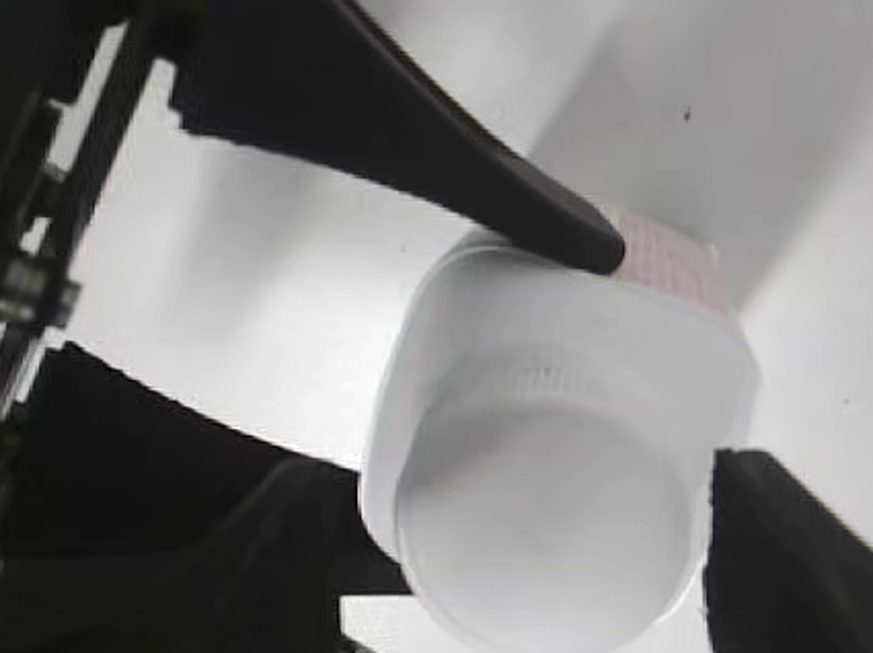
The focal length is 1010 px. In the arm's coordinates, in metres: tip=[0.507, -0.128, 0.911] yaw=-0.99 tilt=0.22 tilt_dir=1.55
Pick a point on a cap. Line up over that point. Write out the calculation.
Cap: pixel (541, 528)
Going straight down, the gripper lands at: (536, 496)
Offset right in the image ≈ 0.001 m
Offset up in the image ≈ -0.004 m
Image right, in the arm's axes = (cos(yaw), sin(yaw)) = (cos(-0.99), sin(-0.99)) = (0.549, -0.836)
Image up, in the arm's axes = (-sin(yaw), cos(yaw)) = (0.836, 0.549)
Move = offset right * image right + offset up * image up = 0.001 * (0.549, -0.836) + (-0.004) * (0.836, 0.549) = (-0.003, -0.003) m
New position = tip + move = (0.507, -0.128) + (-0.003, -0.003) = (0.504, -0.131) m
Length of the move = sqrt((-0.003)^2 + (-0.003)^2) = 0.004 m
Already lined up (within 0.02 m)? 0.004 < 0.02, so yes
